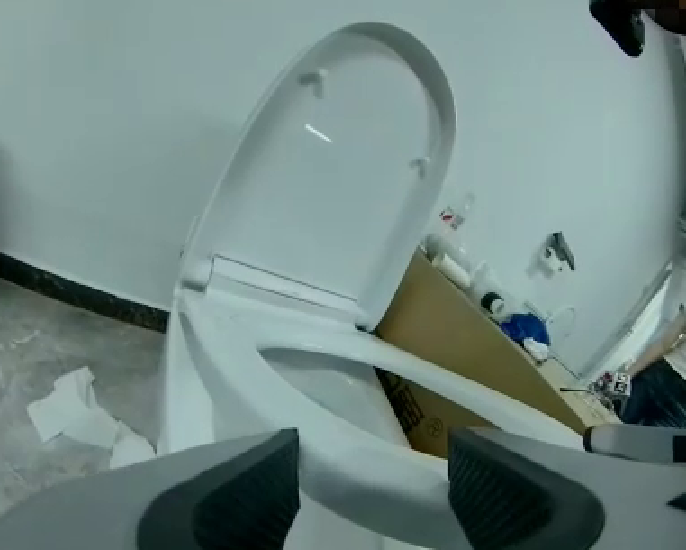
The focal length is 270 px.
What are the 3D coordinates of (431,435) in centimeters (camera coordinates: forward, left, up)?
(39.5, -14.5, -26.9)

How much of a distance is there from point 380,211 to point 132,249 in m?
0.676

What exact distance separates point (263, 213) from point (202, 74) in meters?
0.415

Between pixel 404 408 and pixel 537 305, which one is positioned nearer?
pixel 404 408

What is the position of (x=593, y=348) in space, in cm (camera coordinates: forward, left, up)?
(222.2, -275.0, -77.8)

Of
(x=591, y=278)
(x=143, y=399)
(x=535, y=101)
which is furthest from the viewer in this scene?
(x=591, y=278)

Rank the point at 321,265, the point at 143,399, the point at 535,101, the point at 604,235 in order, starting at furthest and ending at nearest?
the point at 604,235, the point at 535,101, the point at 143,399, the point at 321,265

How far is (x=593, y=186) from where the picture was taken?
0.983 meters

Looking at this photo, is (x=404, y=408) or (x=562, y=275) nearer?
(x=404, y=408)

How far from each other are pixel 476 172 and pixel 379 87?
0.533 m

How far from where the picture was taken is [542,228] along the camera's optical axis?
1.022m

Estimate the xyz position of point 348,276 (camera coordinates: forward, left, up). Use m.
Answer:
(0.556, -0.011, -0.003)

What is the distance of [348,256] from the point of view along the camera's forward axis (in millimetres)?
538

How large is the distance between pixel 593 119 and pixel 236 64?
131.3 centimetres

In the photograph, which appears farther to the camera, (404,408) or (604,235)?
(604,235)

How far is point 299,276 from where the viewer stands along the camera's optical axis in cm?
51.1

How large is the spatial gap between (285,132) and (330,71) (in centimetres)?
12.3

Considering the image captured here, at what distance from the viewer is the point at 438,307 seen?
495mm

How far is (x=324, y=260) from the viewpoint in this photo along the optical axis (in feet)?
1.706

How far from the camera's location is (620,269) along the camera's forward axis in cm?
150.1

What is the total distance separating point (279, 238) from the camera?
1.536 feet

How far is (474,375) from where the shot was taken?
383 millimetres

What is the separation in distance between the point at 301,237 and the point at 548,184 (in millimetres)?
1040
